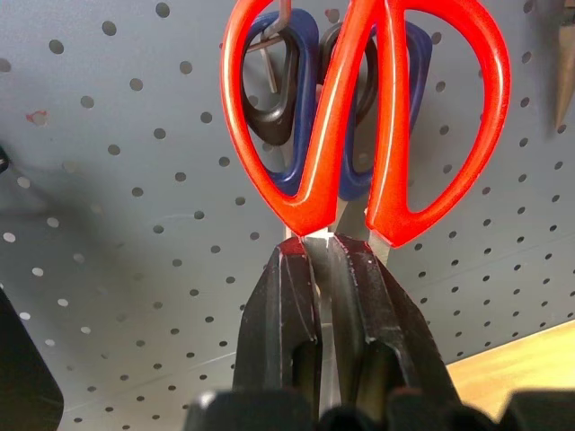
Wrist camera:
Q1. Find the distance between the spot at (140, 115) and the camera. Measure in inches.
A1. 6.6

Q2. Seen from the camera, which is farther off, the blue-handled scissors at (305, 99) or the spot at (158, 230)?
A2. spot at (158, 230)

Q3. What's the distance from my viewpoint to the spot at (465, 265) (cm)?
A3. 24.3

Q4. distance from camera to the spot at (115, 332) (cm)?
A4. 23.0

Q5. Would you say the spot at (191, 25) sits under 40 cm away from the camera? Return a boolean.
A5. true

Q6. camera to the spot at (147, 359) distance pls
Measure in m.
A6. 0.246

